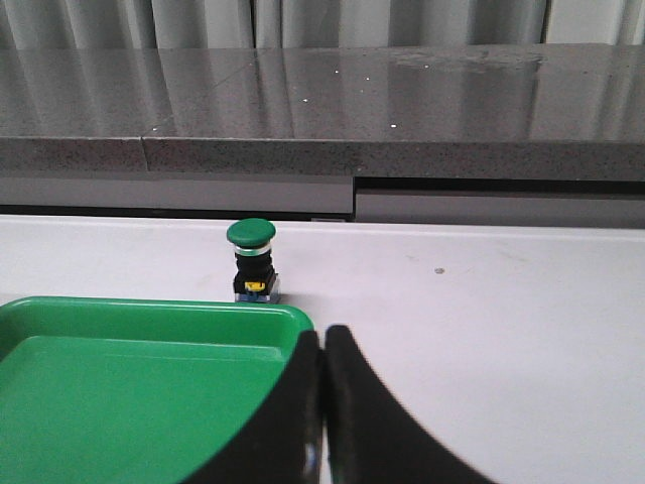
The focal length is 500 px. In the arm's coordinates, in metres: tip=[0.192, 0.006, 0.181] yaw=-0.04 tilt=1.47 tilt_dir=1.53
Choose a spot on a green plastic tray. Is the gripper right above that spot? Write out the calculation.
Green plastic tray: at (122, 390)
Spot straight below the gripper: below the picture
Error right in the picture ≈ -0.144 m
Error up in the picture ≈ 0.168 m
Picture right, in the arm's axes = (cos(yaw), sin(yaw)) = (cos(-0.04), sin(-0.04)) = (0.999, -0.040)
Picture up, in the arm's axes = (-sin(yaw), cos(yaw)) = (0.040, 0.999)
Move = error right * picture right + error up * picture up = -0.144 * (0.999, -0.040) + 0.168 * (0.040, 0.999) = (-0.137, 0.174) m
New position = tip + move = (0.192, 0.006) + (-0.137, 0.174) = (0.055, 0.180) m
Length of the move = sqrt((-0.137)^2 + 0.174^2) = 0.221 m
Lined up (within 0.02 m)? 0.221 >= 0.02, so no
